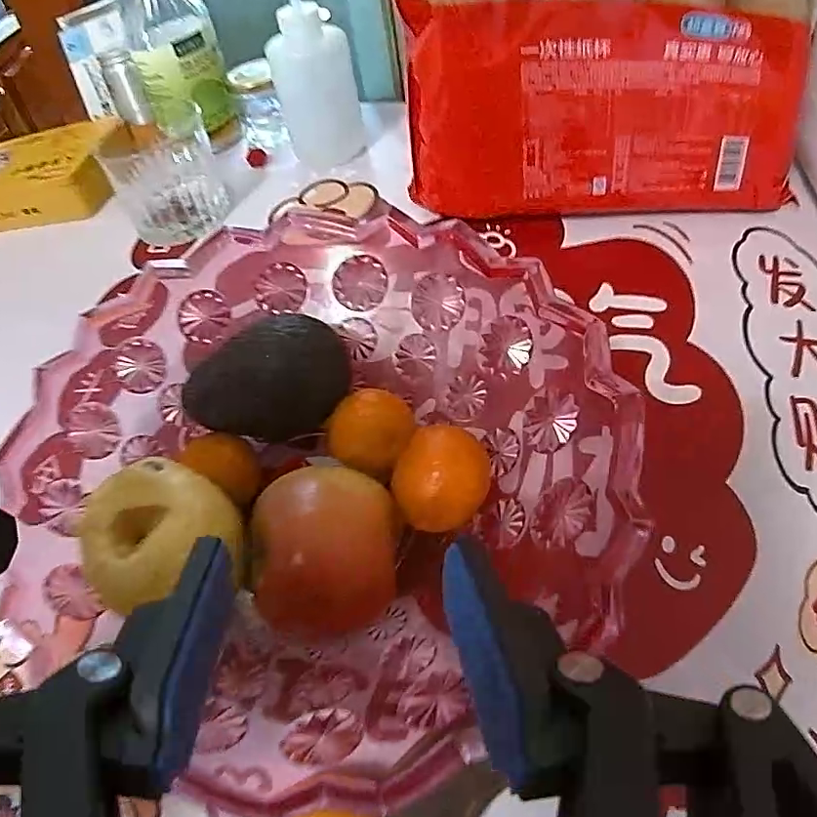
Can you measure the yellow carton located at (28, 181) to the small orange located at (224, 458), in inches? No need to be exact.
Between the yellow carton located at (28, 181) and the small orange located at (224, 458), the distance is 14 in.

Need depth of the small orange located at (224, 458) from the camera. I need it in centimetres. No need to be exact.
The camera sees the small orange located at (224, 458) at a depth of 26 cm.

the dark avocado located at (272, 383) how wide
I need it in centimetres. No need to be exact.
Width-wise, the dark avocado located at (272, 383) comes in at 7 cm.

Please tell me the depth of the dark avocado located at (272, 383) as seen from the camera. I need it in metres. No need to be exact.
The camera sees the dark avocado located at (272, 383) at a depth of 0.26 m.

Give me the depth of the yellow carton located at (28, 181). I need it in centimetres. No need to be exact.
From the viewpoint of this photo, the yellow carton located at (28, 181) is 45 cm away.

